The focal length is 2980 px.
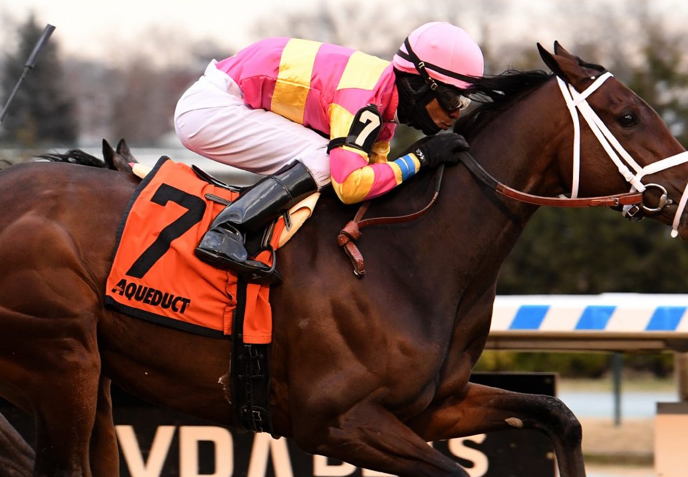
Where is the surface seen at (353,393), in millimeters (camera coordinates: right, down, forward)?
(27, 447, 8593)

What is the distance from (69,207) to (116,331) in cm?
40

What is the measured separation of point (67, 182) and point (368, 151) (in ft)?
3.06

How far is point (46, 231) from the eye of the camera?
887cm

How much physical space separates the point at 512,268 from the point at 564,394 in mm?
3731

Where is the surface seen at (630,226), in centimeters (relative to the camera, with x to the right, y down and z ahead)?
(281, -12, 2938)

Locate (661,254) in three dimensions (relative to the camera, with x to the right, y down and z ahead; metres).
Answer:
(3.12, 0.16, 29.40)

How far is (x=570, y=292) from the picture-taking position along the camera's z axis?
30.1 meters

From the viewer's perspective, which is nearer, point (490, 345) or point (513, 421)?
point (513, 421)

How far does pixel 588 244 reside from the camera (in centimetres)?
2965

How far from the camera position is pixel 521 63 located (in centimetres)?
4100

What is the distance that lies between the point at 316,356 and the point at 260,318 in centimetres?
20

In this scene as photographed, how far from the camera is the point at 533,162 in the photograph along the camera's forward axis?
9033 millimetres

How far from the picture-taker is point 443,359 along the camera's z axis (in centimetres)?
878

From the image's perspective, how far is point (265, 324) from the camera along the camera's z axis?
8682 mm

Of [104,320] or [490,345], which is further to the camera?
[490,345]

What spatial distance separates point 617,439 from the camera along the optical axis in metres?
18.8

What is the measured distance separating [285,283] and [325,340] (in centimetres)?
22

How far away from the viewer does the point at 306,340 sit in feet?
28.4

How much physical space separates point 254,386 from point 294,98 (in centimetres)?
94
